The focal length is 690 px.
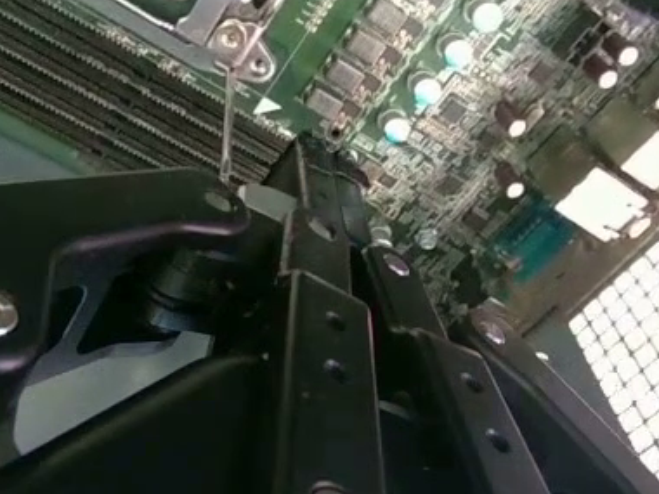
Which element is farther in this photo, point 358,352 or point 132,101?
point 132,101

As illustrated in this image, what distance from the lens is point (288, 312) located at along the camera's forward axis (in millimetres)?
90

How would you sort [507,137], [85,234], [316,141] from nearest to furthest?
[85,234] → [316,141] → [507,137]

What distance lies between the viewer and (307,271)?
0.105m

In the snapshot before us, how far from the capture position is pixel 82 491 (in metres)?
0.061

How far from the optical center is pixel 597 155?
209 mm

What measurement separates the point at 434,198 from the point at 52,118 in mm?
126

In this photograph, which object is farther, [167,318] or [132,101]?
[132,101]

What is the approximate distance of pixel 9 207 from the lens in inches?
3.22

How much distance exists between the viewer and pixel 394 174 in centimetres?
22.7

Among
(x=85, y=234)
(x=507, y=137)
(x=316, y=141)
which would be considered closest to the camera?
(x=85, y=234)

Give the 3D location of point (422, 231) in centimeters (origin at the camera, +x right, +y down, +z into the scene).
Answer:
(3.1, -0.6, 24.0)

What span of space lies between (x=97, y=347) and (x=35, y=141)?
0.444ft

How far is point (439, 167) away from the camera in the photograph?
0.746ft

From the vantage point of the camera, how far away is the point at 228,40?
0.632 feet

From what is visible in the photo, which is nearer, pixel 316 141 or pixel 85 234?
pixel 85 234

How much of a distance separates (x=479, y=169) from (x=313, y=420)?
6.65 inches

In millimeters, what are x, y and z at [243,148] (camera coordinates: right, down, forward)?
(-27, -31, 216)

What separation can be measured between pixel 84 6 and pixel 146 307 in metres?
0.121

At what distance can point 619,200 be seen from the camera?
20.4cm

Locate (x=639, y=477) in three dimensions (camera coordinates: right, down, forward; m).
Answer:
(0.042, 0.031, 0.099)

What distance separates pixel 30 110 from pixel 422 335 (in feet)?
0.512

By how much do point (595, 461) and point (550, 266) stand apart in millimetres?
141
